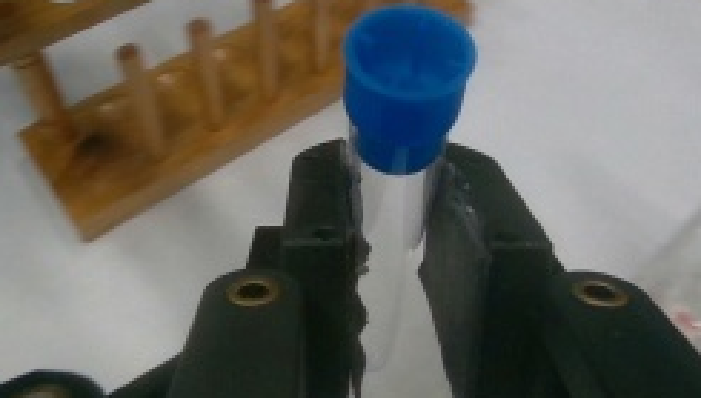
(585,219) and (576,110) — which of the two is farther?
(576,110)

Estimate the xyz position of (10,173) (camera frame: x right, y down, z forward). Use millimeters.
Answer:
(-160, -12, 286)

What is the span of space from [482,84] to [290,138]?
4.21 inches

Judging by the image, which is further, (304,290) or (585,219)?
(585,219)

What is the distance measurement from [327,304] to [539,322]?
0.025 meters

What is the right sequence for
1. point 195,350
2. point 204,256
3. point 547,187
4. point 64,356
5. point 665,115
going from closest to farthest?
point 195,350
point 64,356
point 204,256
point 547,187
point 665,115

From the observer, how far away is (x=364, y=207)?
0.082 m

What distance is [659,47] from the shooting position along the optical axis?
1.150 feet

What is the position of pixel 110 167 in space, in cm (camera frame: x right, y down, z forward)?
(-10.6, -1.4, 27.1)

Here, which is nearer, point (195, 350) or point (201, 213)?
point (195, 350)

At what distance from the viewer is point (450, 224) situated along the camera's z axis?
85 millimetres

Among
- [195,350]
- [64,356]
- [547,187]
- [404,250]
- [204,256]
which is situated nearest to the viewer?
[195,350]

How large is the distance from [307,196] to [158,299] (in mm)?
184

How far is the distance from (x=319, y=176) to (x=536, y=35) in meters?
0.303

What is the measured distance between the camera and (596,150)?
302 mm

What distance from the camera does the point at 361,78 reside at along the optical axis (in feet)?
0.198

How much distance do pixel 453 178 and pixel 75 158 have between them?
0.751 feet

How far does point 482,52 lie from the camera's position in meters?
0.345

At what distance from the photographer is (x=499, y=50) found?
34.6 centimetres

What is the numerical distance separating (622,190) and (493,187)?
0.734 feet

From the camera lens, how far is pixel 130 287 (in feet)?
0.825

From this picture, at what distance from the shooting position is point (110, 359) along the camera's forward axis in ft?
0.764

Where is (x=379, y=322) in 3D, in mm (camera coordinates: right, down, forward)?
(4, 18, 91)
